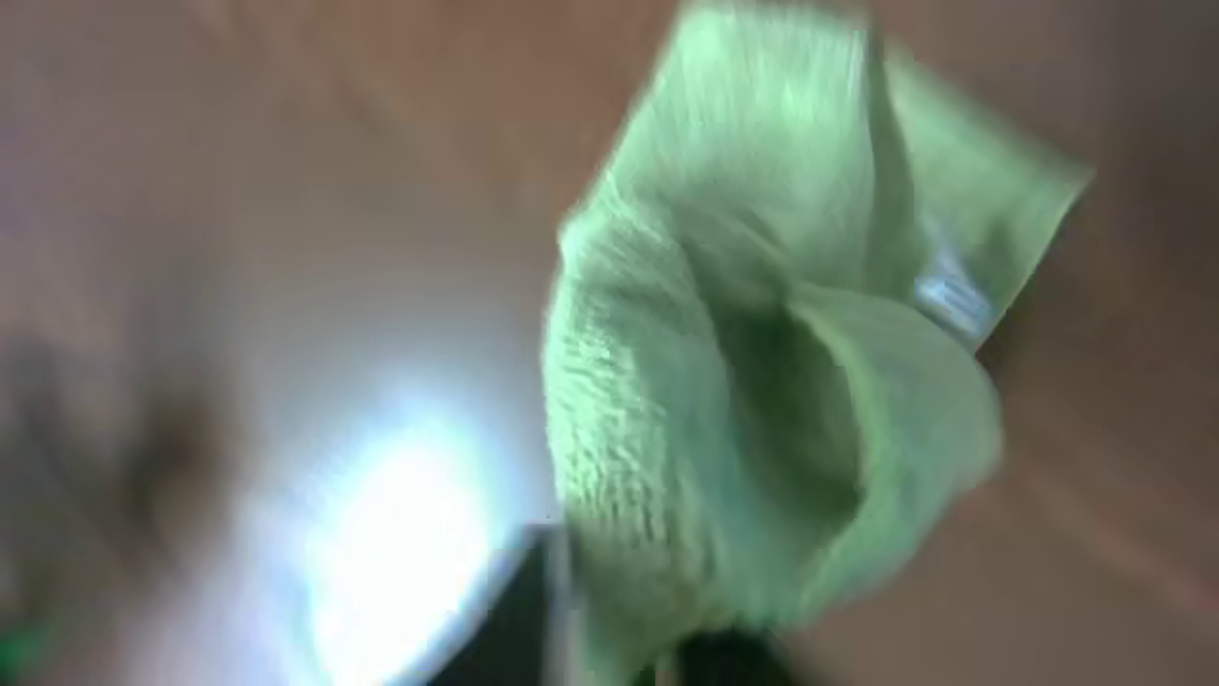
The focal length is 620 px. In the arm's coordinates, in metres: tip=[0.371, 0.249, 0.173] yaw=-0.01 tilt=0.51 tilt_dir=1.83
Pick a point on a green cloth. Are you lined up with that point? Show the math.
Green cloth: at (810, 227)
Going straight down, the gripper lands at: (665, 445)
Offset right in the image ~ 0.060 m
Offset up in the image ~ 0.094 m
Image right, in the arm's axes = (cos(yaw), sin(yaw)) = (cos(-0.01), sin(-0.01)) = (1.000, -0.010)
Image up, in the arm's axes = (-sin(yaw), cos(yaw)) = (0.010, 1.000)
Move = offset right * image right + offset up * image up = 0.060 * (1.000, -0.010) + 0.094 * (0.010, 1.000) = (0.061, 0.093) m
Goal = tip + move = (0.371, 0.249) + (0.061, 0.093) = (0.432, 0.342) m
Distance to move = sqrt(0.061**2 + 0.093**2) = 0.111 m
Lined up (within 0.02 m)? 0.111 >= 0.02, so no
